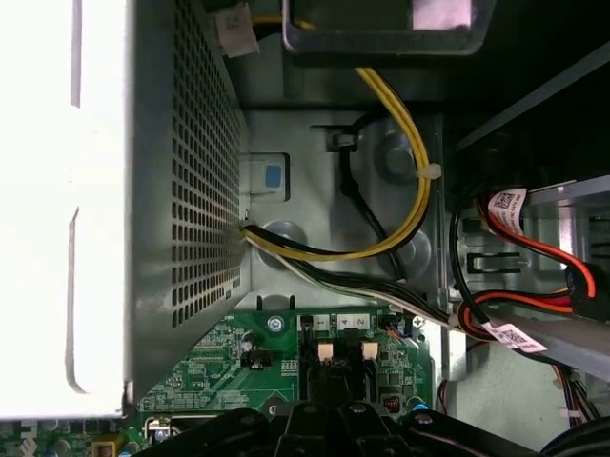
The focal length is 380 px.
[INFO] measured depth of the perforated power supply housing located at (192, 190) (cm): 8.6
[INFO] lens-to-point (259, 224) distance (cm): 20.6
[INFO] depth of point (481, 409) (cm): 21.0
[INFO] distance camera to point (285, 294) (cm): 20.3
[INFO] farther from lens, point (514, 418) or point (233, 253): point (514, 418)
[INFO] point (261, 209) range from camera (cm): 20.6
